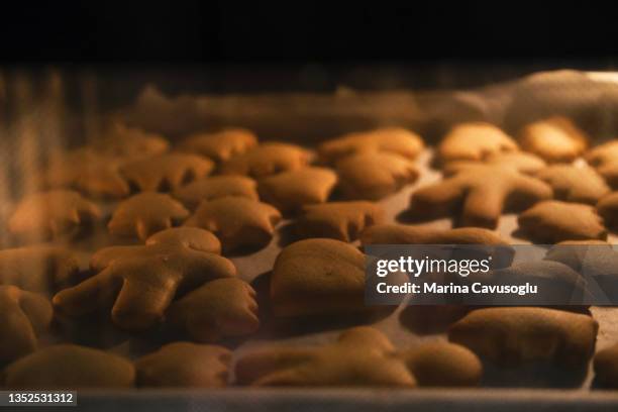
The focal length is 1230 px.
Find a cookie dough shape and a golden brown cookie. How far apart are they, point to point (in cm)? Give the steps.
Cookie dough shape: at (358, 364), depth ≈ 43.7 cm
Golden brown cookie: at (142, 282), depth ≈ 48.9 cm
Offset across the image ≈ 8.8 cm
Depth offset = 48.9 - 43.7 = 5.2 cm
Distance = sqrt(offset across the image^2 + depth offset^2) = sqrt(8.8^2 + 5.2^2) = 10.2 cm
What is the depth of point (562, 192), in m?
0.58
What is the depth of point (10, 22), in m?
0.54
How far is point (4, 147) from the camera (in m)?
0.59
